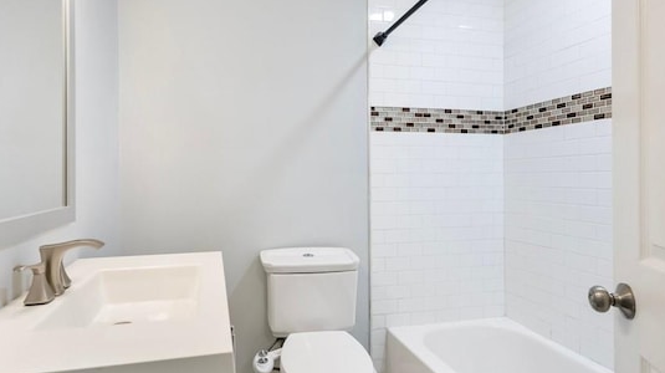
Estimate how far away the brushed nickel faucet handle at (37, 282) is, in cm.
86.6
